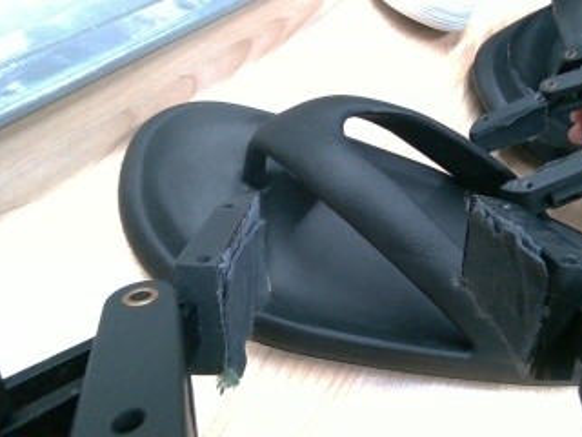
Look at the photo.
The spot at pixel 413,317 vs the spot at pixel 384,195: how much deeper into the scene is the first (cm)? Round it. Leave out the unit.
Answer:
3
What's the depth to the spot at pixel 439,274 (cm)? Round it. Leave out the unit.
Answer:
15
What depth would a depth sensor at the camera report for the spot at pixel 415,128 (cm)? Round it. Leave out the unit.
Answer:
19
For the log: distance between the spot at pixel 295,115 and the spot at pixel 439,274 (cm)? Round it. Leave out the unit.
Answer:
9
